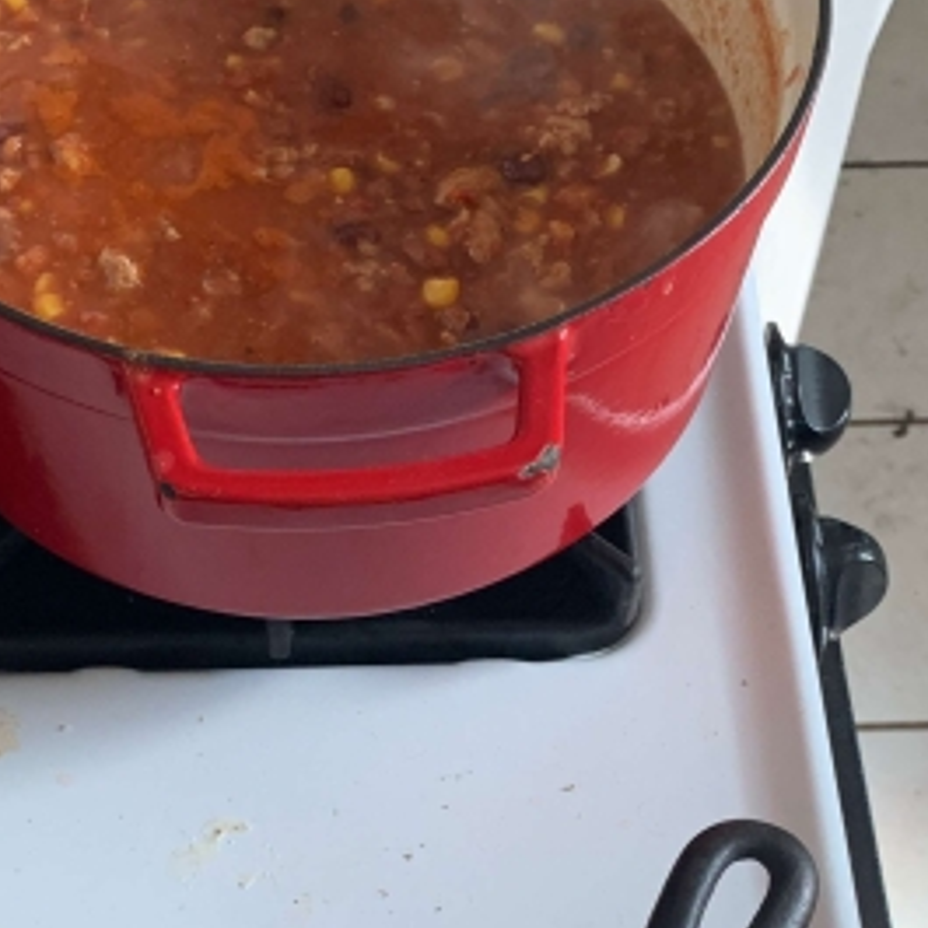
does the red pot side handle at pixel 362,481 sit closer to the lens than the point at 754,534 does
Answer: yes
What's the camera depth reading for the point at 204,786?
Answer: 82.3 centimeters
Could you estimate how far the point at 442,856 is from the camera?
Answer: 80.7 centimeters
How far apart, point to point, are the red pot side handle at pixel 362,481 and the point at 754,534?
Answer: 17.1 centimeters
